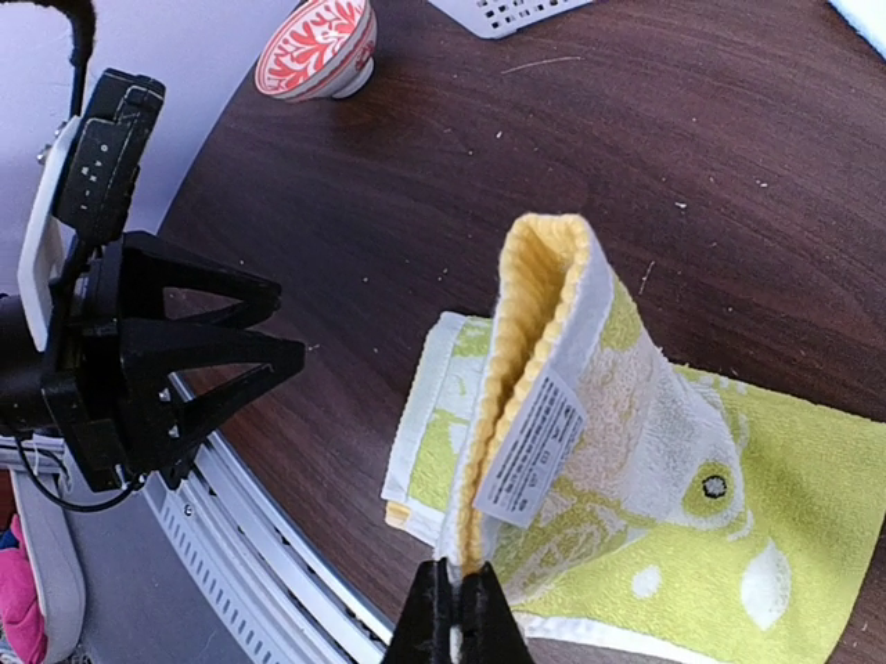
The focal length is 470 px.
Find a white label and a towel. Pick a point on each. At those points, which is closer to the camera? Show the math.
White label: pixel (543, 436), depth ≈ 9.4 cm
Towel: pixel (739, 567), depth ≈ 16.1 cm
Compare the depths: 9.4 < 16.1
Closer to the camera: white label
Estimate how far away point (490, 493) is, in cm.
8.6
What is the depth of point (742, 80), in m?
0.21
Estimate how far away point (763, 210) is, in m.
0.20
